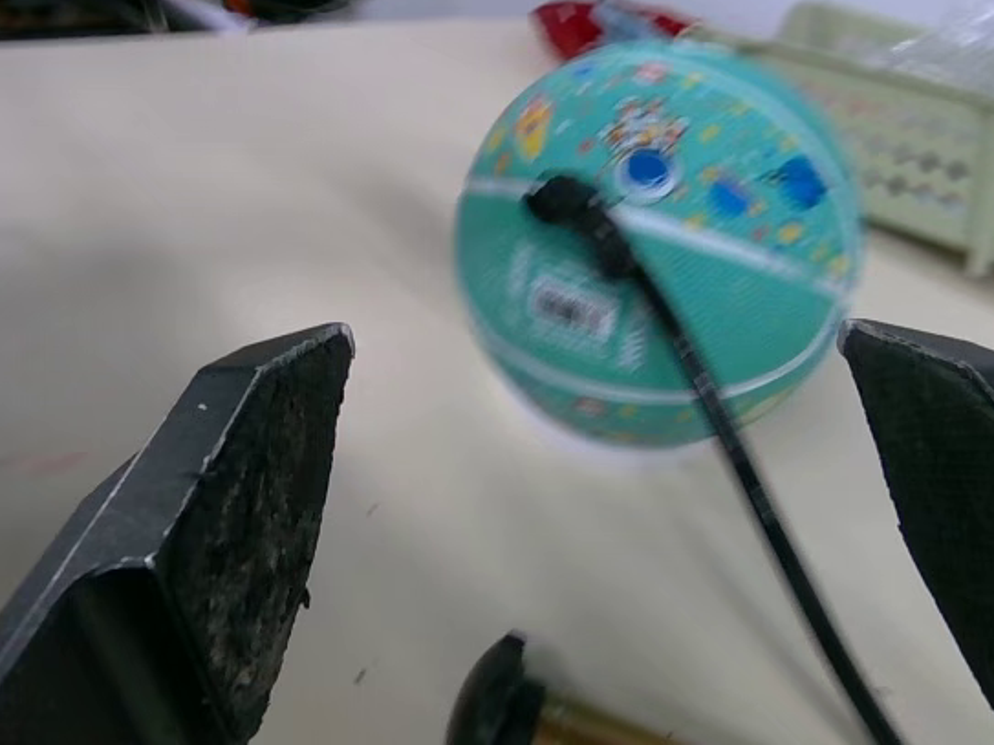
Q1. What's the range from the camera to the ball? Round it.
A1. 24 centimetres

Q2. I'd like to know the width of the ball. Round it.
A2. 15 centimetres

